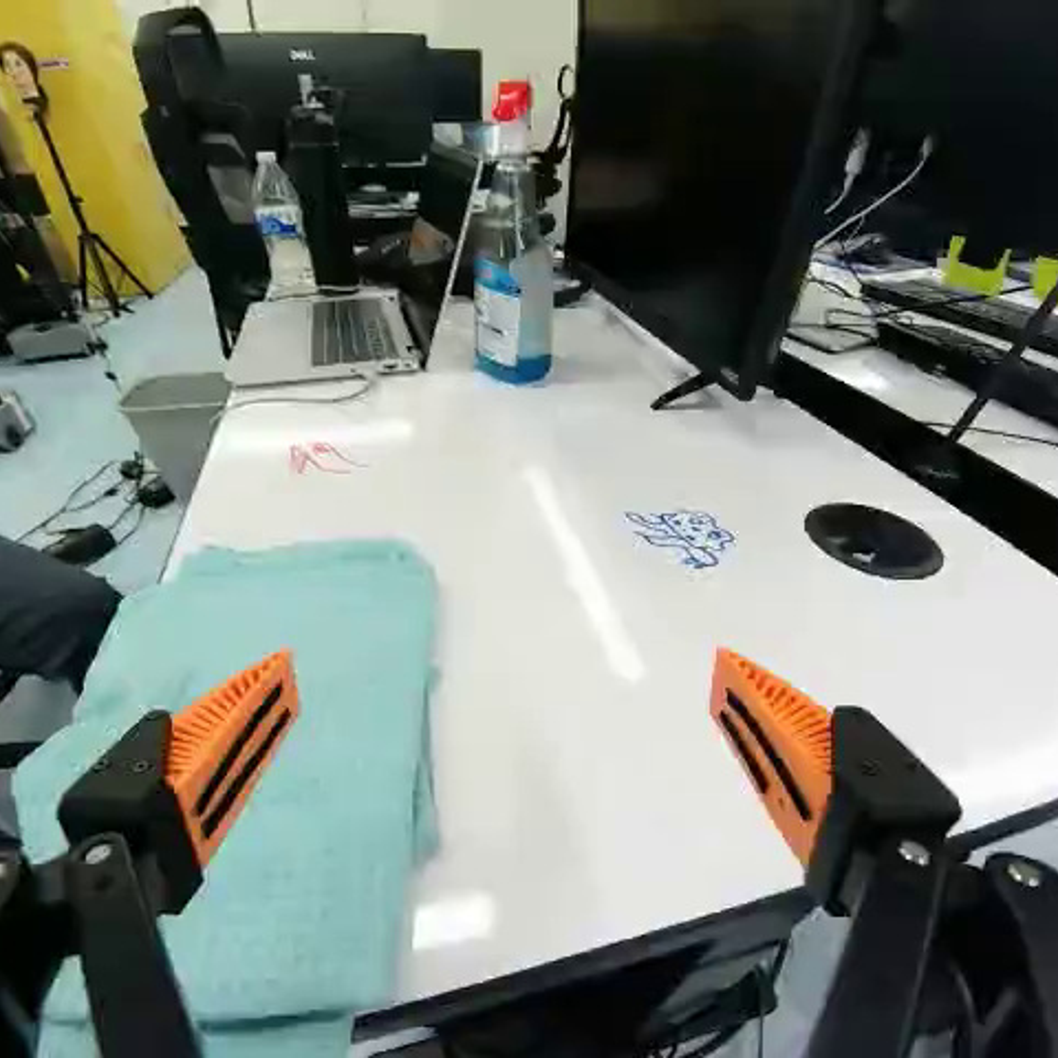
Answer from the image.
Q1. How do the round black disc and the white counter compare, which is closer to the camera?
A1. the white counter

Q2. Tell me how wide the blue drawing is. Round it.
A2. 3 inches

